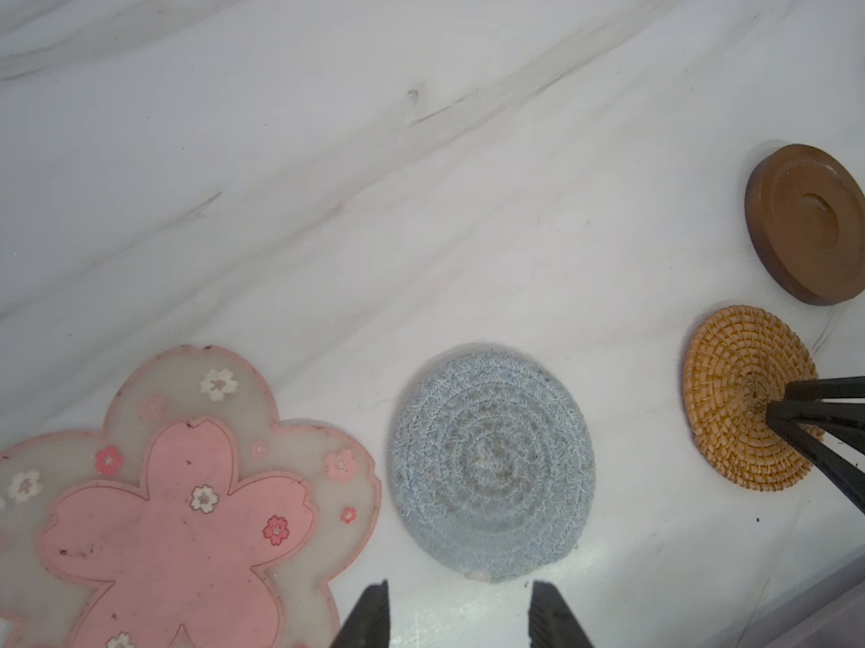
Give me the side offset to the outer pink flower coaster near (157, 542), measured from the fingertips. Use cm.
left: 12.3 cm

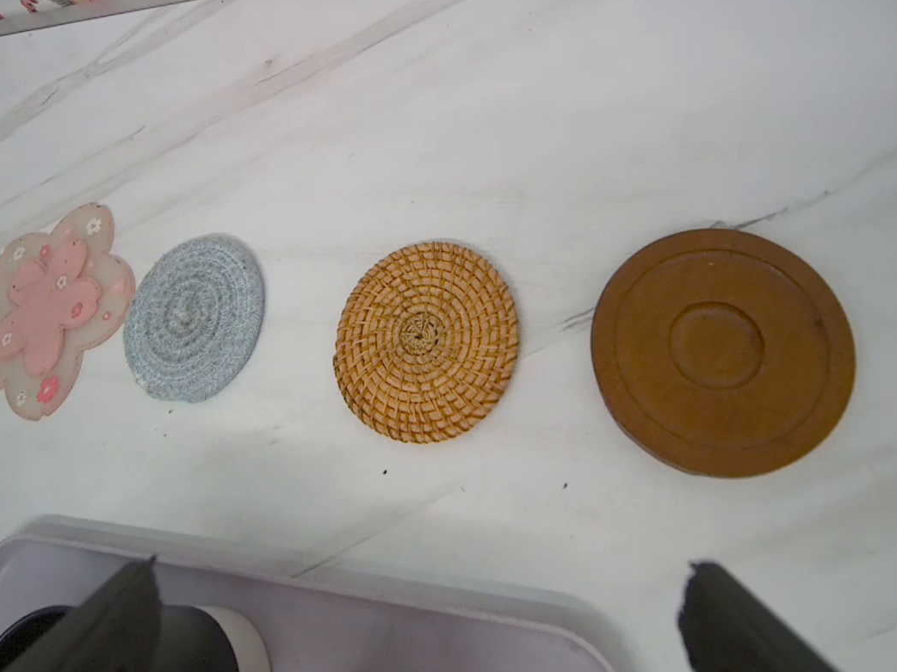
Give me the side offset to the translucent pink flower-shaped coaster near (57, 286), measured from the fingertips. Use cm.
left: 27.6 cm

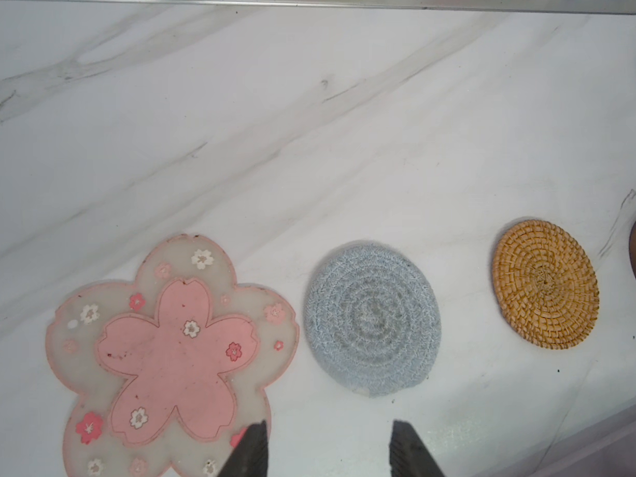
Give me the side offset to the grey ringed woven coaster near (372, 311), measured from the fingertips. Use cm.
right: 3.1 cm

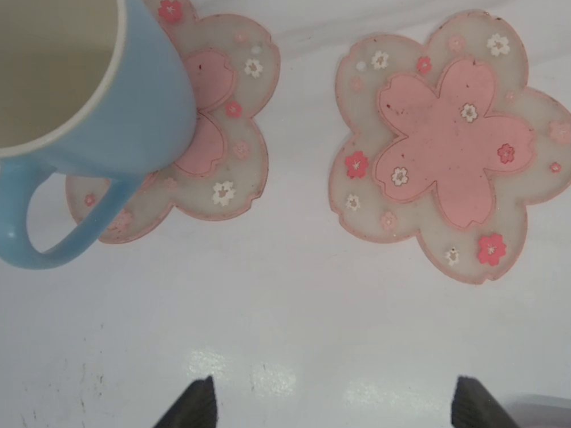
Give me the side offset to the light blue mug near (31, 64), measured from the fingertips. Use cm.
left: 14.1 cm

